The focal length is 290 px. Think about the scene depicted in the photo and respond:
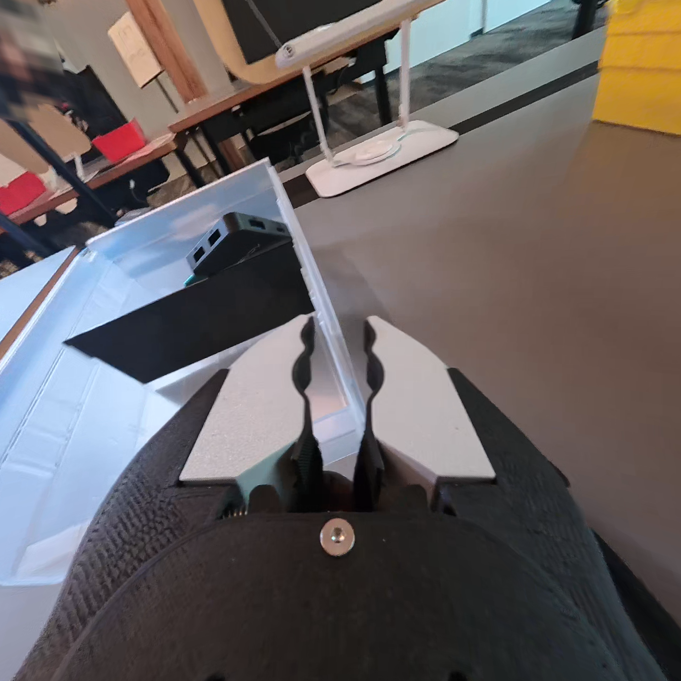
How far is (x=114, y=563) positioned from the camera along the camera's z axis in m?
0.05

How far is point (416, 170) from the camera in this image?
0.41 m

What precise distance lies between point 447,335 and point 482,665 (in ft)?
0.66

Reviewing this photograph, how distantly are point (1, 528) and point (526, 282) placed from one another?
0.37 m

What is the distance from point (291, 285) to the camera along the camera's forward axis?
247mm

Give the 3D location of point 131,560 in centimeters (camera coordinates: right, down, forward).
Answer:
(-3.6, 3.8, 5.0)

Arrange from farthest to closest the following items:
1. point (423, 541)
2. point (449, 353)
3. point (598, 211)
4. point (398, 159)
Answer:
point (398, 159), point (598, 211), point (449, 353), point (423, 541)

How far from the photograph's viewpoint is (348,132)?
2.93 meters

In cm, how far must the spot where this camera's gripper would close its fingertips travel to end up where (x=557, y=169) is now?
33.8

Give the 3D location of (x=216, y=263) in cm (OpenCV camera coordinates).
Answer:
(-9.1, -5.7, 21.1)

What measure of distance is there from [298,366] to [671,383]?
0.21 m

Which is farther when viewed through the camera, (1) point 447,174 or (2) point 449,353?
(1) point 447,174

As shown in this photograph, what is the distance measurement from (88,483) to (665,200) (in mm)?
500

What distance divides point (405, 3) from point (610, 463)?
501 millimetres

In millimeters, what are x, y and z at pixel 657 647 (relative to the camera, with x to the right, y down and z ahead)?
(112, 108, 101)

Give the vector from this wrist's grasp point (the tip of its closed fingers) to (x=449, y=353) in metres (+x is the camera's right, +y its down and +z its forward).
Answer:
(0.081, 0.019, 0.067)

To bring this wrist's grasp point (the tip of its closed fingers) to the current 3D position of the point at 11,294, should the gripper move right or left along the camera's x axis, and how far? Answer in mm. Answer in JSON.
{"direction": "left", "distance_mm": 568}

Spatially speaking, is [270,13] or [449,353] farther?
[270,13]

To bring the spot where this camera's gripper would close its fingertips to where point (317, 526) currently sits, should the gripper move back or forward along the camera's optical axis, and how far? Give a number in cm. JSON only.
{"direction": "back", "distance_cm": 9.3}

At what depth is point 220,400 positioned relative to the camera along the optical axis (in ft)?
0.27

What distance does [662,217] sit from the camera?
22.9 centimetres

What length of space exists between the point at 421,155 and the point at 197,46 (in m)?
6.00

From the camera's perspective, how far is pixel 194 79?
6.420 feet

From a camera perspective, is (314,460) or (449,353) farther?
(449,353)

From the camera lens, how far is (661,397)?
6.12 inches

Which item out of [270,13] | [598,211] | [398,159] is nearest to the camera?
[598,211]

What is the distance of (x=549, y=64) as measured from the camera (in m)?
0.51
